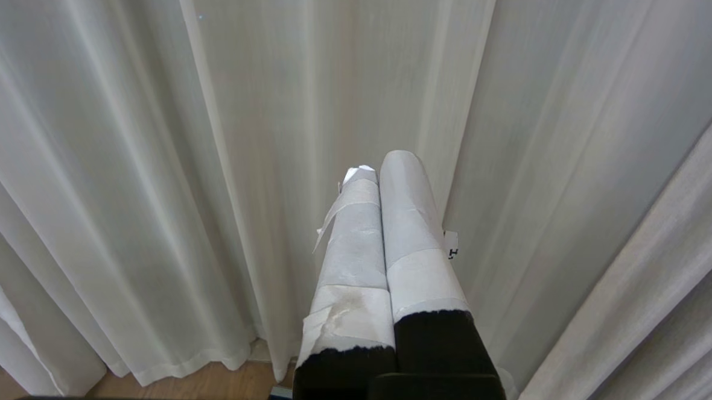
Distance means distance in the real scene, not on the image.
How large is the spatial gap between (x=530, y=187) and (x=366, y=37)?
386mm

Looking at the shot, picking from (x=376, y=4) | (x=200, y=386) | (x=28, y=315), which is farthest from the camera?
(x=200, y=386)

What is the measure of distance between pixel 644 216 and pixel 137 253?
0.983 metres

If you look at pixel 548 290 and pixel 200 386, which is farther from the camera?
pixel 200 386

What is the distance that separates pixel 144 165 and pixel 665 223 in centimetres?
88.3

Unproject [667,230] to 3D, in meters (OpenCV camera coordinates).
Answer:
(0.511, 0.050, 0.644)

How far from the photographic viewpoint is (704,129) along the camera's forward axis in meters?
0.567

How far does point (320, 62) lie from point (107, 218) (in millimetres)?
551

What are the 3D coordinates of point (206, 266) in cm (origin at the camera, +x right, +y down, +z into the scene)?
(-34.0, 15.1, 87.3)

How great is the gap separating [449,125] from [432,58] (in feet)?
0.349

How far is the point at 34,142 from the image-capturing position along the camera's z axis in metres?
0.646

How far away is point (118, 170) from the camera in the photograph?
27.65 inches

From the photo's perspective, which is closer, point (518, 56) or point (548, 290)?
point (518, 56)

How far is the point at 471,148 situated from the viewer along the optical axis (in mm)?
704

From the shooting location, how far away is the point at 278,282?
0.880 m

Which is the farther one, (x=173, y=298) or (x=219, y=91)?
(x=173, y=298)

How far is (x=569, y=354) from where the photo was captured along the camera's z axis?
33.64 inches

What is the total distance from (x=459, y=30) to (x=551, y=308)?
2.128ft

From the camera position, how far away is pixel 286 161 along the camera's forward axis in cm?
68.9

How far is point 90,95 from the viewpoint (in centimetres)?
60.6

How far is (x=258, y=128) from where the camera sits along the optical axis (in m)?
0.643

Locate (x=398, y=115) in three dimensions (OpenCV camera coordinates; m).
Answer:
(0.070, -0.140, 0.646)

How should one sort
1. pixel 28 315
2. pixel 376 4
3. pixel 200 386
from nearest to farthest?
pixel 376 4
pixel 28 315
pixel 200 386
